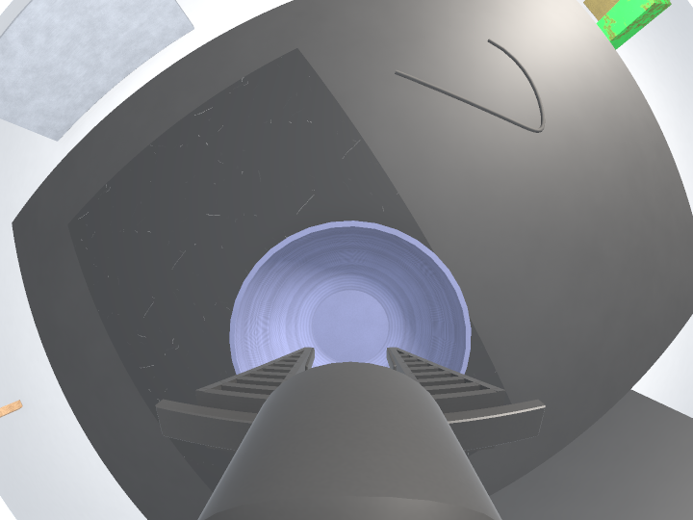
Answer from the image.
Measure the spot at pixel [653, 177] to the bowl @ [349, 300], straight line. (Unit: cm) A rough figure will do. Digits only. Answer: 36
Which object has the greater depth, the spot at pixel [228, 296] or the spot at pixel [131, 19]? Answer: spot at pixel [131, 19]
Which one is farther, camera-wise: the spot at pixel [207, 32] or the spot at pixel [346, 180]? Answer: spot at pixel [207, 32]
Find the distance between the spot at pixel [228, 296] and the spot at pixel [207, 32]. (Unit: cm) A rough figure will do. Digits only. Answer: 133
please estimate depth for the bowl @ [349, 300]
(Unit: cm) A rough figure will do. Digits only. Answer: 21
I want to know how far the spot at pixel [653, 177] is from the camera. (Unit: cm) A rough figure will do. Digits only. Answer: 21
What's the distance to the spot at pixel [550, 169] from the camera position in cm? A rough figure will do. Digits only. Answer: 22
